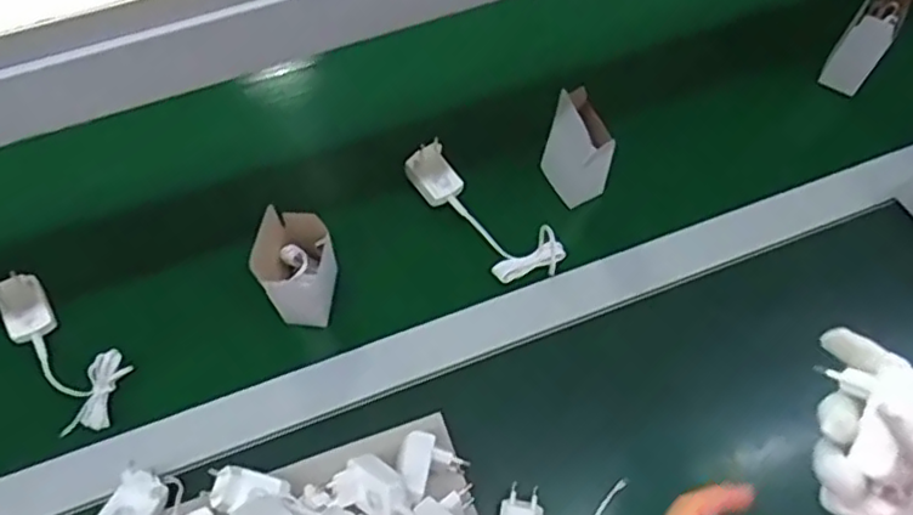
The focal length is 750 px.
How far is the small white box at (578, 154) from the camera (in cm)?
75.9
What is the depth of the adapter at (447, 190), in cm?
77.1
